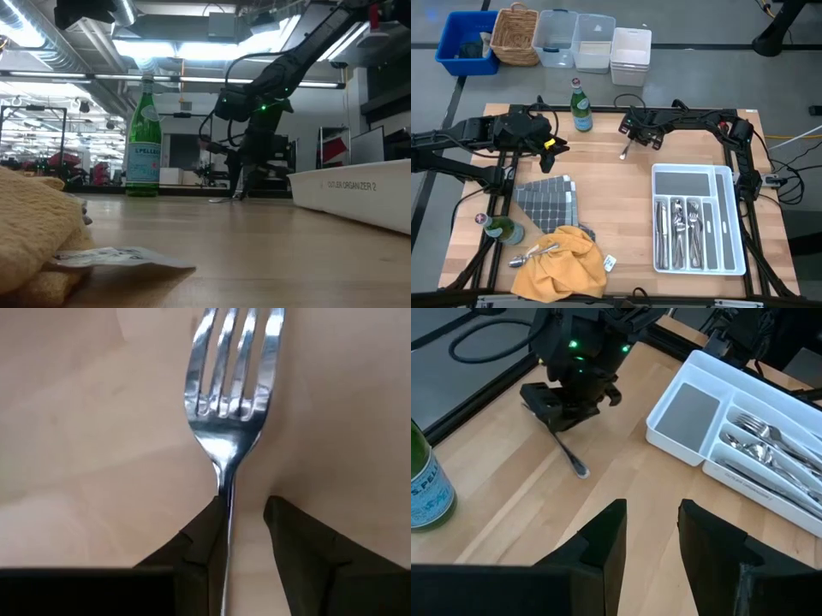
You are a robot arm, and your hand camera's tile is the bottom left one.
- Please say distance from gripper finger tip until the shiny metal fork seen at (233, 389).
- about 1.8 inches
